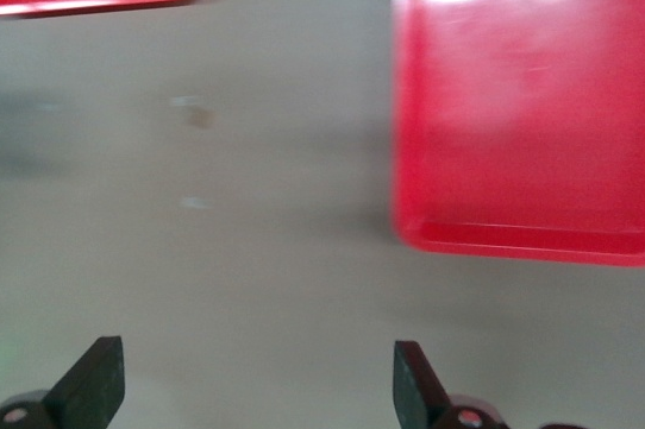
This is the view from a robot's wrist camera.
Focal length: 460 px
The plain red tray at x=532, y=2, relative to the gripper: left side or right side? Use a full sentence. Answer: Aligning the TCP with the plain red tray at x=532, y=2 requires a shift to the right.
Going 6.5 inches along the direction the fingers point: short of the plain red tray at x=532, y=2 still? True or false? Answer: true
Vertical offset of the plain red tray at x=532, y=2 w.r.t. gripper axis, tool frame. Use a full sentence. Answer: According to the wrist camera, the plain red tray at x=532, y=2 sits relative to the claw's center line at 7.7 inches up.
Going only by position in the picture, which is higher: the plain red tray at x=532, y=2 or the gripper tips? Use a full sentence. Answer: The plain red tray at x=532, y=2 is higher in the picture.
